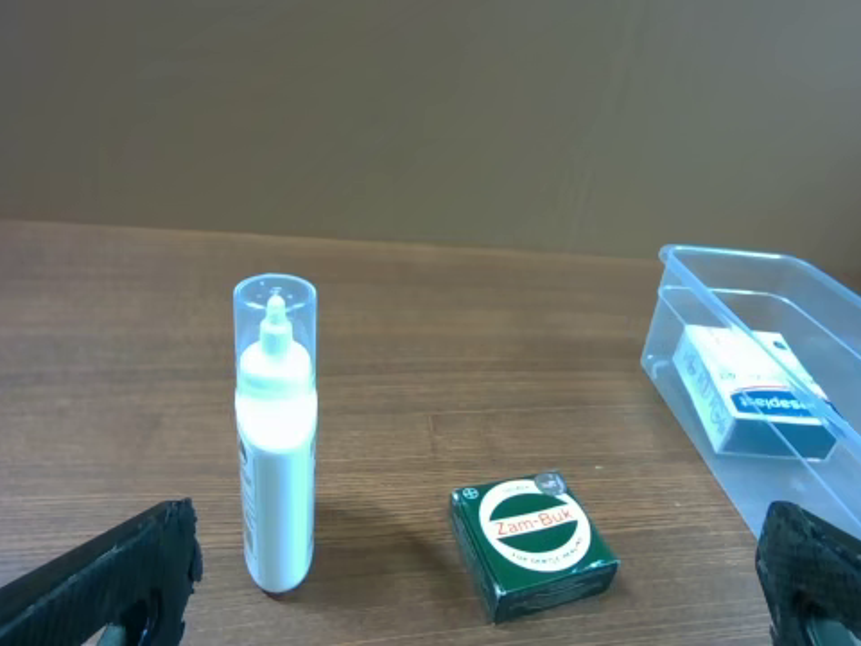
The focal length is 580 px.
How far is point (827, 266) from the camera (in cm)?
74.6
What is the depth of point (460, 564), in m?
0.289
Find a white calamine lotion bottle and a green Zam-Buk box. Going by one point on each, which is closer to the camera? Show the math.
White calamine lotion bottle: at (275, 296), depth: about 20.6 cm
Green Zam-Buk box: at (542, 562), depth: about 26.8 cm
Compare the depths: 20.6 < 26.8
Closer: white calamine lotion bottle
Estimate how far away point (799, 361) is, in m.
0.456
